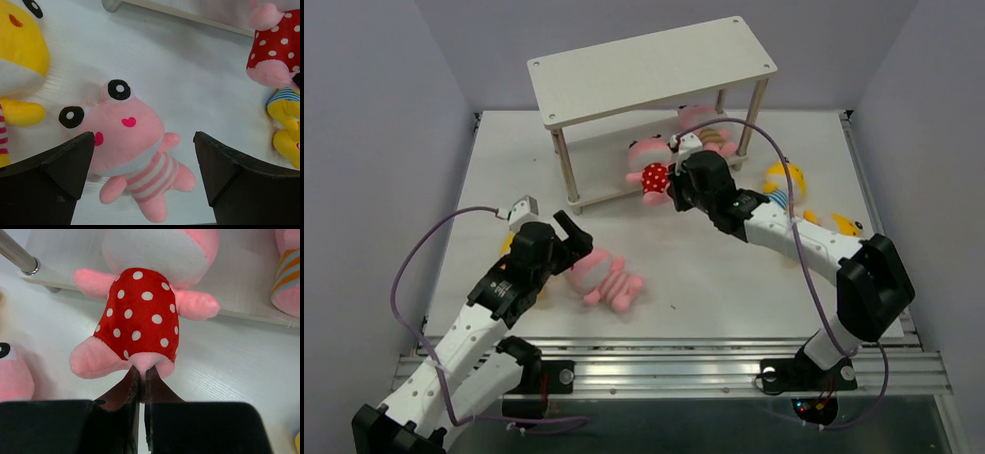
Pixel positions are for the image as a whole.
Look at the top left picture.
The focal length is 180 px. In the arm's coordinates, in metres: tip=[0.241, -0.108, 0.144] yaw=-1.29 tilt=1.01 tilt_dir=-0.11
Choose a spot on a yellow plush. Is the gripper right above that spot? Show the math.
Yellow plush: pixel (21, 51)
Spot straight below the gripper: (117, 130)
Gap right in the picture ≈ -0.087 m
Gap up in the picture ≈ 0.073 m
Picture right, in the arm's axes = (cos(yaw), sin(yaw)) = (cos(-1.29), sin(-1.29)) = (0.277, -0.961)
Picture up, in the arm's axes = (-sin(yaw), cos(yaw)) = (0.961, 0.277)
Move = gap right · picture right + gap up · picture up = -0.087 · (0.277, -0.961) + 0.073 · (0.961, 0.277) = (0.046, 0.104) m
Target = tip + move = (0.241, -0.108) + (0.046, 0.104) = (0.287, -0.004) m
Distance to move = √(0.046² + 0.104²) = 0.114 m
Lined up (within 0.02 m)? 0.114 ≥ 0.02, so no
